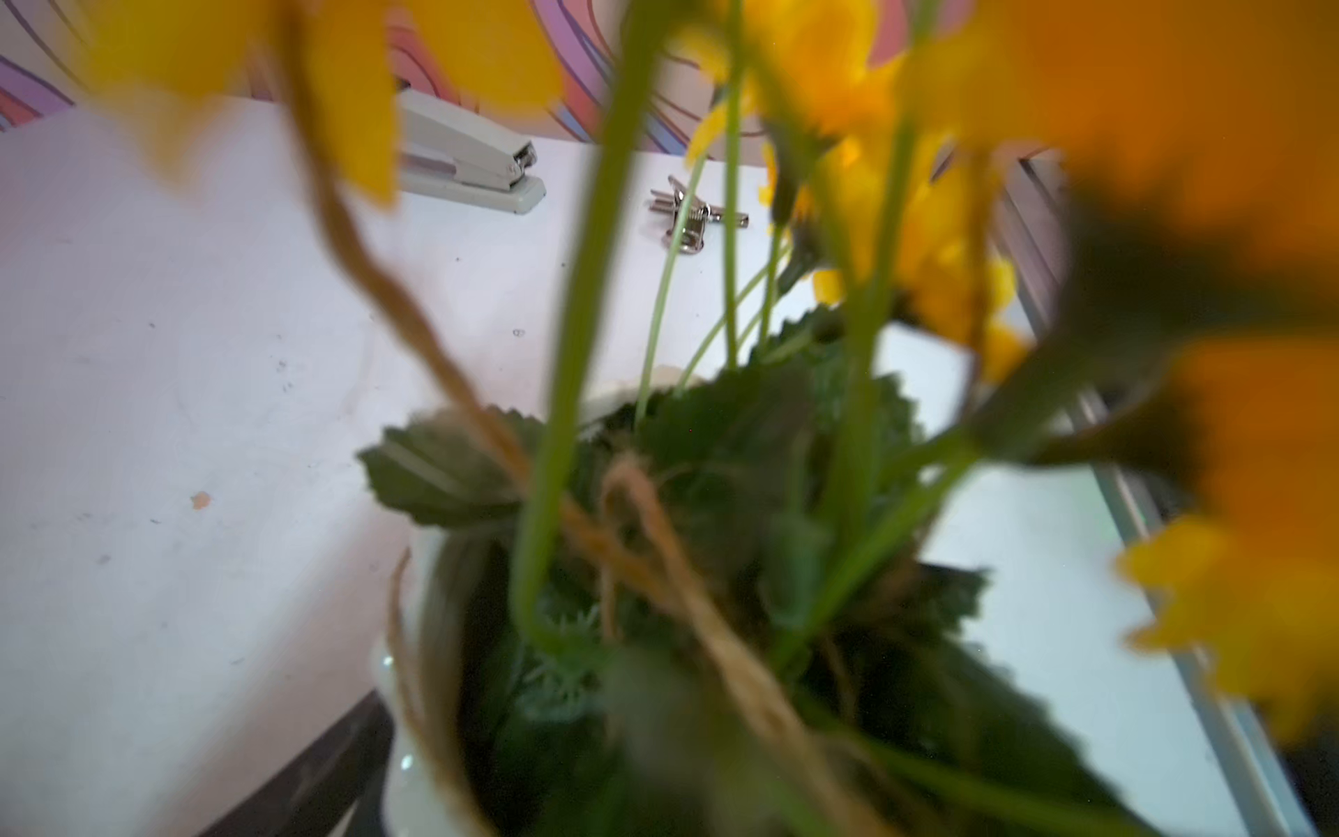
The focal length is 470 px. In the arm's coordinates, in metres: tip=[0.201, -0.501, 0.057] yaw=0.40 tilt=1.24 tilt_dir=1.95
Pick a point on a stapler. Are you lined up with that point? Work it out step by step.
Stapler: pixel (467, 161)
Where the gripper would land if lowered straight down: (665, 730)
Gap right in the picture ~ -0.125 m
Gap up in the picture ~ 0.274 m
Picture right, in the arm's axes = (cos(yaw), sin(yaw)) = (cos(0.40), sin(0.40)) = (0.921, 0.389)
Picture up, in the arm's axes = (-sin(yaw), cos(yaw)) = (-0.389, 0.921)
Move = gap right * picture right + gap up * picture up = -0.125 * (0.921, 0.389) + 0.274 * (-0.389, 0.921) = (-0.222, 0.204) m
New position = tip + move = (0.201, -0.501) + (-0.222, 0.204) = (-0.021, -0.297) m
Length of the move = sqrt((-0.222)**2 + 0.204**2) = 0.301 m
Lined up (within 0.02 m)? 0.301 >= 0.02, so no
